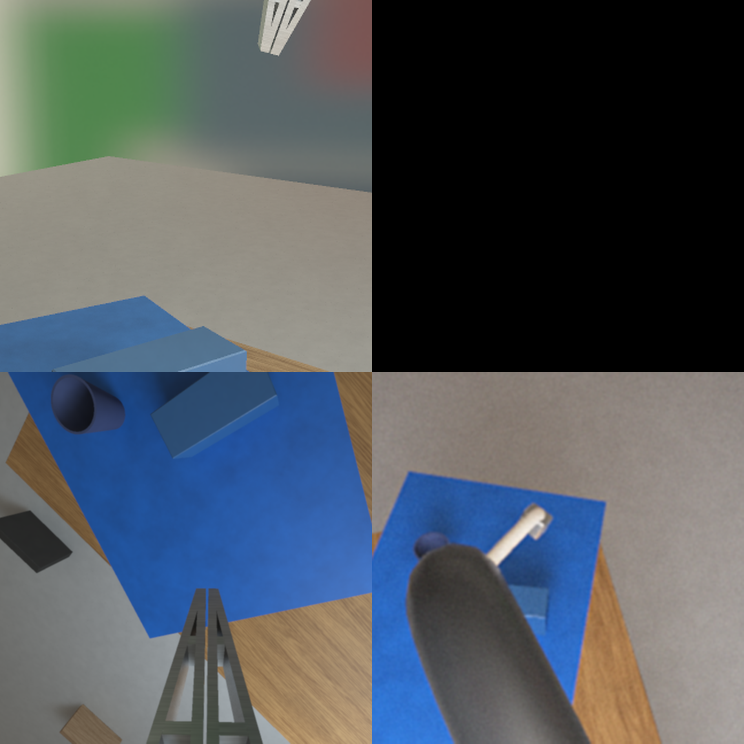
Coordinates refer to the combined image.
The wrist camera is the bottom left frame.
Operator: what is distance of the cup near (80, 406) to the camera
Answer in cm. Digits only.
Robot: 40.1
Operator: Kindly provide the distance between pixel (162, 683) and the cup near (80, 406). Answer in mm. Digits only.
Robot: 1781
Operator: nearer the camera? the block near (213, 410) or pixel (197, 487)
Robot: block near (213, 410)
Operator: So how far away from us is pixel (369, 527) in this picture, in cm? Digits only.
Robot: 36.4
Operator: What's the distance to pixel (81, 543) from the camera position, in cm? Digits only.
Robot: 162.2
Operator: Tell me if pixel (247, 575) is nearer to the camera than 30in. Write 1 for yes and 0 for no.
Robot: 1
